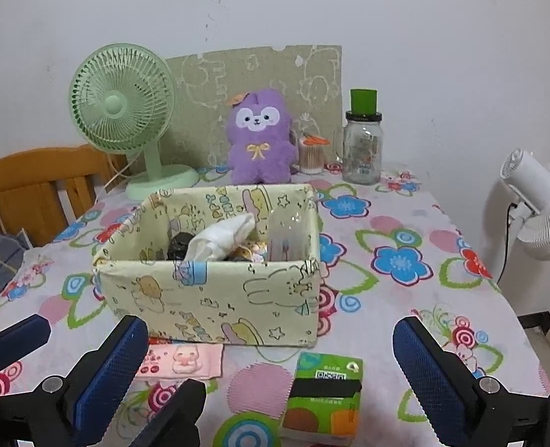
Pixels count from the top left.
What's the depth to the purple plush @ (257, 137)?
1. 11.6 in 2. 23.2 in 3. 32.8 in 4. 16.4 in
2
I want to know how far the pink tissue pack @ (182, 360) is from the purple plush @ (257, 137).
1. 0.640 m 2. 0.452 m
2
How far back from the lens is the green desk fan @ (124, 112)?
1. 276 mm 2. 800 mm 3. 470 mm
3
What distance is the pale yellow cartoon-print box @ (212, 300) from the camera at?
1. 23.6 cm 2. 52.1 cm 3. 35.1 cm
1
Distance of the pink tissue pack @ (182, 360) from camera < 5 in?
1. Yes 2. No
2
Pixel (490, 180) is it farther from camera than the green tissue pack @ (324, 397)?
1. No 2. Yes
2
